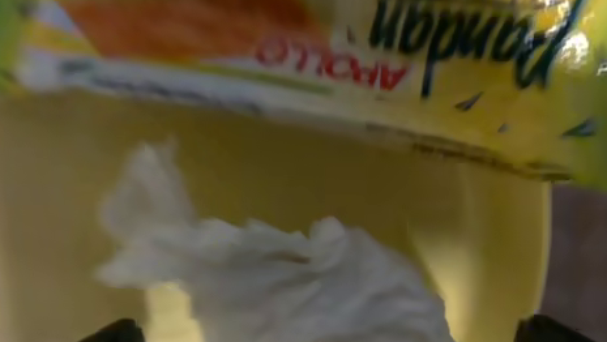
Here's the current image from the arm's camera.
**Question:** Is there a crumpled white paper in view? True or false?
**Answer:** true

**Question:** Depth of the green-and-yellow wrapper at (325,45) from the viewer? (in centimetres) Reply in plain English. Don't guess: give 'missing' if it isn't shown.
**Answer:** The z-distance from the camera to the green-and-yellow wrapper at (325,45) is 8.9 cm.

